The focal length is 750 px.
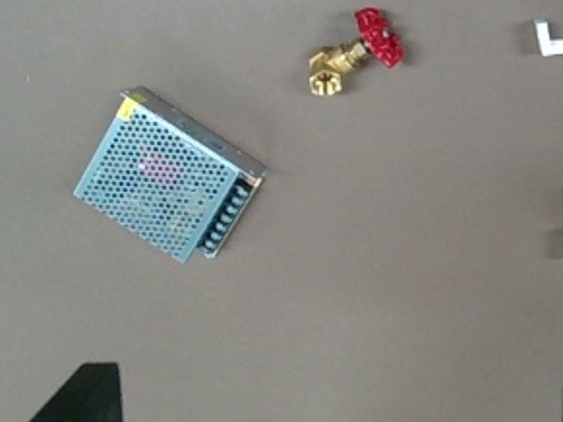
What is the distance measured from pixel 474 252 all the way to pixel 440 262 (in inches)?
1.22

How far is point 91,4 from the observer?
2.096 feet

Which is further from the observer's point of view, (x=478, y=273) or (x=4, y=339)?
(x=4, y=339)

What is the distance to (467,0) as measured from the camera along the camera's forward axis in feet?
1.858

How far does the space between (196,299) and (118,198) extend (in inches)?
4.63

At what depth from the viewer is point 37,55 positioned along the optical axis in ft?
2.179

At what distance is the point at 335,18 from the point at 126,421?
42.8 cm

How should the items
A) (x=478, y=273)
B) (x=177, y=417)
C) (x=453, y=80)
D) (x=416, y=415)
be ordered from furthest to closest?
(x=177, y=417)
(x=416, y=415)
(x=478, y=273)
(x=453, y=80)

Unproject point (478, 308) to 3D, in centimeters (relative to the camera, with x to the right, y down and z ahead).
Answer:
(17.1, 8.4, 64.4)

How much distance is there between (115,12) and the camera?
63.7 cm

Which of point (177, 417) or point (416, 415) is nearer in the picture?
point (416, 415)

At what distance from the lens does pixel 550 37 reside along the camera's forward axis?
559mm

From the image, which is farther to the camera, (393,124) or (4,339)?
(4,339)

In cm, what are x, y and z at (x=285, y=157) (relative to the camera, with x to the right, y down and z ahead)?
(0.4, -4.6, 64.2)

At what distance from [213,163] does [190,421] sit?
0.263 meters

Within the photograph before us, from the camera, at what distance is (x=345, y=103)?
24.21 inches

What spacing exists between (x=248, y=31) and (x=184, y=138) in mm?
101

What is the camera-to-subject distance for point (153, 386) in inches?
29.12

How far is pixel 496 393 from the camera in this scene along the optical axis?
0.665 meters

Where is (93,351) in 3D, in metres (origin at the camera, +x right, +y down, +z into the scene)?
(-0.170, 0.127, 0.743)

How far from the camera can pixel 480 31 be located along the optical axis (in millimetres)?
571

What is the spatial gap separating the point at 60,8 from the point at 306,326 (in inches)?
13.58

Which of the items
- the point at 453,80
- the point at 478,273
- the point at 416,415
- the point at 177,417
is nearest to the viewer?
the point at 453,80
